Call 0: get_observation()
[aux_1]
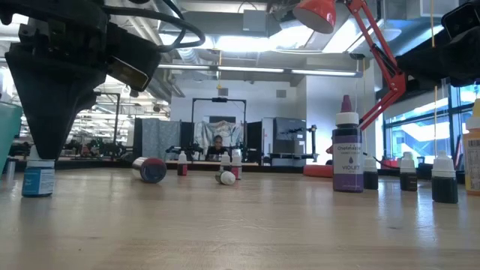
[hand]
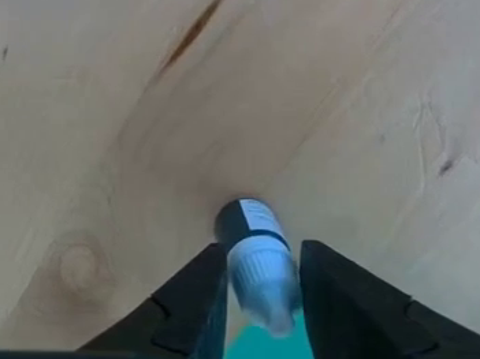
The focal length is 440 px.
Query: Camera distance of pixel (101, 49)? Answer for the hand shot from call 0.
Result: Looking through the camera, pixel (101, 49) is about 10.8cm away.
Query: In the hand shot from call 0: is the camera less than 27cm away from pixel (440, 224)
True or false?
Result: True
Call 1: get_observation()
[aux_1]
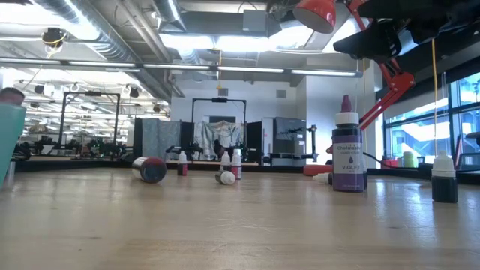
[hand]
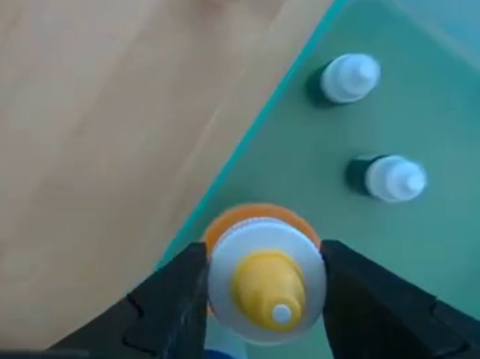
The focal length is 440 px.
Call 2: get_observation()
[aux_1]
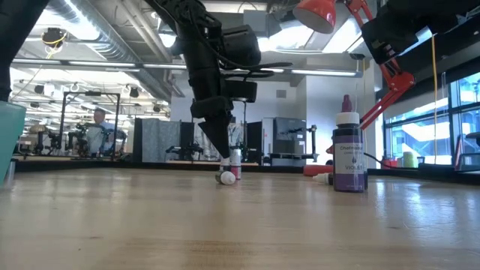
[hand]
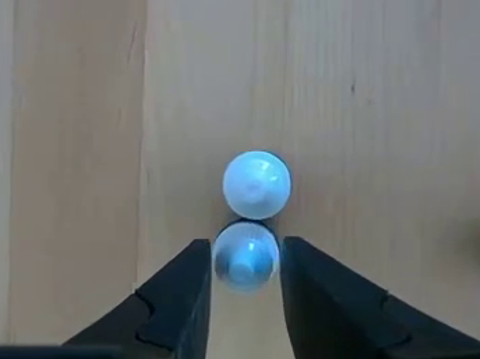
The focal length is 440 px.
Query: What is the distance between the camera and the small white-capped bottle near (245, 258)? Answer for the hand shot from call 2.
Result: The camera's distance to the small white-capped bottle near (245, 258) comes out to 11.3cm.
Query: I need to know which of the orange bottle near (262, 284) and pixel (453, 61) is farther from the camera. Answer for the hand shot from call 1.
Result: From the camera's viewpoint, the farther of the orange bottle near (262, 284) and pixel (453, 61) is pixel (453, 61).
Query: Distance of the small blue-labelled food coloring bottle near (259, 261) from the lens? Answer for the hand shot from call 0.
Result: From the lens, the small blue-labelled food coloring bottle near (259, 261) is about 10.0cm away.
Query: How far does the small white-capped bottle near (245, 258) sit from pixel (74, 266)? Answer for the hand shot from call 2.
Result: The small white-capped bottle near (245, 258) lies at a distance from pixel (74, 266) of about 6.8cm.
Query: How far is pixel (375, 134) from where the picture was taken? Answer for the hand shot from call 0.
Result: The camera's distance to pixel (375, 134) comes out to 13.1cm.
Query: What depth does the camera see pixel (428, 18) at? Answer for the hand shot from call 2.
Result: From the lens, pixel (428, 18) is about 13.6cm away.
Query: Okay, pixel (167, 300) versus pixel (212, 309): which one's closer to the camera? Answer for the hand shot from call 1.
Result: Pixel (167, 300) and pixel (212, 309) differ in depth, and the closer of them is pixel (167, 300).
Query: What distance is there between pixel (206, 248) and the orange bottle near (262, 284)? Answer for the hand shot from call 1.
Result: Pixel (206, 248) and the orange bottle near (262, 284) sit about 1.9cm from each other.
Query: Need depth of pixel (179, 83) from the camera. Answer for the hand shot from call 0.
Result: By my estimate, pixel (179, 83) is 11.5cm from the camera.
